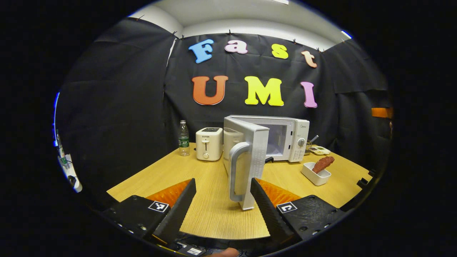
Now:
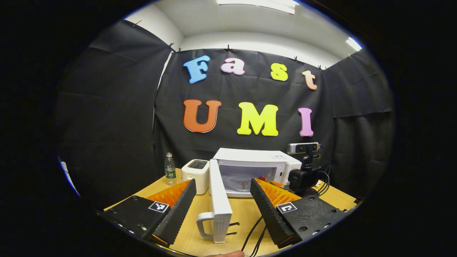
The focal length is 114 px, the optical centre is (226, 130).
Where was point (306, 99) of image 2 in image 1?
[308, 74]
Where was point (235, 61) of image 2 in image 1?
[238, 42]
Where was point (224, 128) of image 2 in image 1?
[232, 100]
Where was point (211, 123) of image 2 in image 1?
[220, 95]
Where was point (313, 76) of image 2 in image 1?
[312, 56]
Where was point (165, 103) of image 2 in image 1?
[174, 82]
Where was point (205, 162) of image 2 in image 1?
[217, 128]
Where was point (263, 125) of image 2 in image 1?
[269, 95]
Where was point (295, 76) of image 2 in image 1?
[295, 55]
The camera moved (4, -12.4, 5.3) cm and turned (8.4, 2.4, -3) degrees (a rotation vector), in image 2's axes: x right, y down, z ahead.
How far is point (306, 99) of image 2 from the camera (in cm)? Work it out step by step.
Match in image 1: (308, 74)
Lens distortion: too large to triangulate
Depth ≈ 86.7 cm
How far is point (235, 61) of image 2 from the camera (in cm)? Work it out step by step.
Match in image 1: (238, 42)
Lens distortion: too large to triangulate
Depth ≈ 90.8 cm
